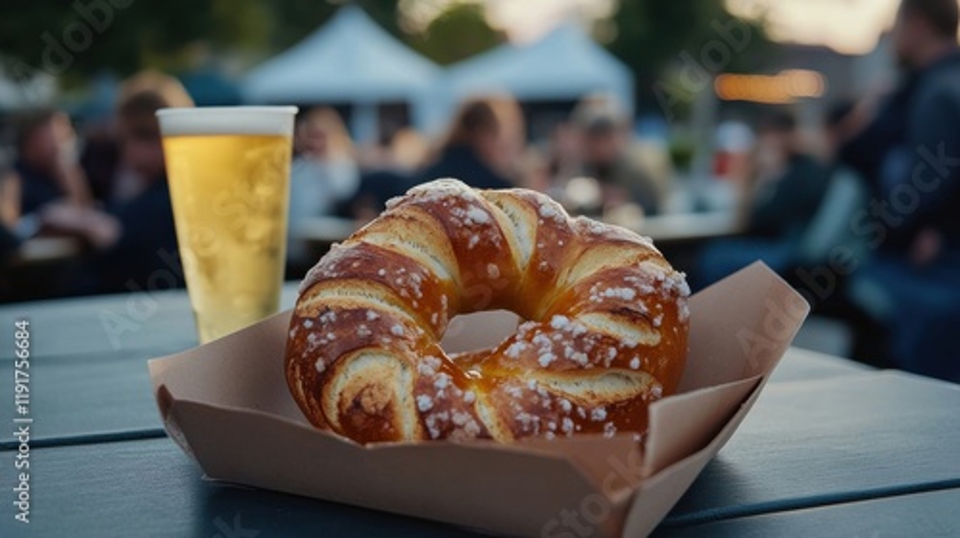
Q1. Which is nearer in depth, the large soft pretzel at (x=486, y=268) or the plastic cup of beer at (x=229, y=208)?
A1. the large soft pretzel

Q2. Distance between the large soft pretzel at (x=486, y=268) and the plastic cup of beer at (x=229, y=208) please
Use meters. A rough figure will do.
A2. 0.21 meters

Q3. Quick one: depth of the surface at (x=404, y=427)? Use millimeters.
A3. 758 millimeters

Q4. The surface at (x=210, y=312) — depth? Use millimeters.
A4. 962 millimeters

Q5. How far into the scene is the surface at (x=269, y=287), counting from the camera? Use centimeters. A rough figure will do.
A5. 97 centimeters

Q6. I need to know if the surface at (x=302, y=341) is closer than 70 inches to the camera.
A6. yes

